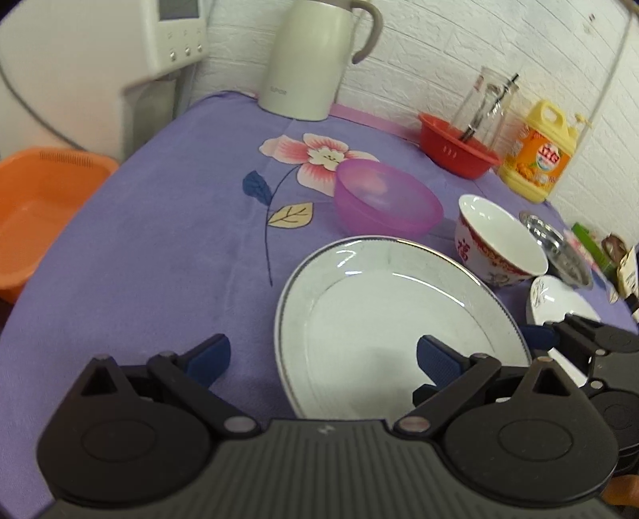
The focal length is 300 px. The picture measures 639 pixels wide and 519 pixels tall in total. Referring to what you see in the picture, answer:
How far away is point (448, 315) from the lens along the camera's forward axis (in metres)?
0.198

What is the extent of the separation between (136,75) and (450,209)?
1.501 ft

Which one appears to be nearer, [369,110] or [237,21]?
[237,21]

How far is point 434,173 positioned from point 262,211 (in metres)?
0.309

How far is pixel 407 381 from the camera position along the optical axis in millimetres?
154

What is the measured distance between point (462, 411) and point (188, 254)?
17.8cm

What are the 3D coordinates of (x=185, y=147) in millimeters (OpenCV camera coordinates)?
(-155, -127, 276)

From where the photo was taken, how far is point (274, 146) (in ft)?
1.081

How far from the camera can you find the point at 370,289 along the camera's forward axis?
19.5 centimetres

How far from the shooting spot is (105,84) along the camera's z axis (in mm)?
269

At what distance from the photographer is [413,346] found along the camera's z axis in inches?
6.78

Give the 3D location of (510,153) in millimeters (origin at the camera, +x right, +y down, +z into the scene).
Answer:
(404, -252, 545)

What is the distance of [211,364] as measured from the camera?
0.115m

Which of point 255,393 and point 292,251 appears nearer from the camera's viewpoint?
point 255,393

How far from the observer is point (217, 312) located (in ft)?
0.525

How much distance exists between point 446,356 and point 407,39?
58.4cm

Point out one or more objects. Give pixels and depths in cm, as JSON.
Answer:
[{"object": "purple tabletop", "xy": [160, 240], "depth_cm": 18.2}]

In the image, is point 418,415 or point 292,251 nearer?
point 418,415
